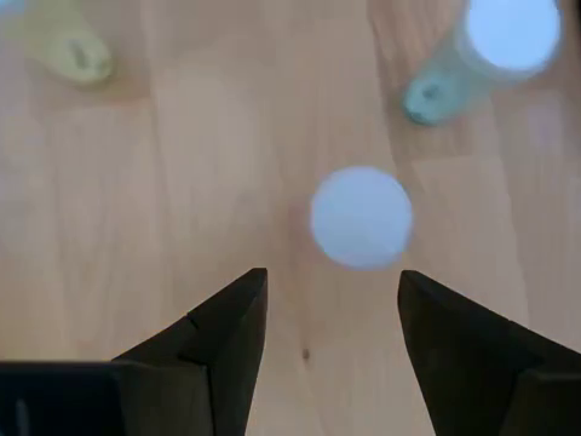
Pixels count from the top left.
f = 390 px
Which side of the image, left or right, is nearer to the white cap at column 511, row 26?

Right.

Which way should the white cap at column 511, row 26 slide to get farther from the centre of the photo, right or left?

Right.

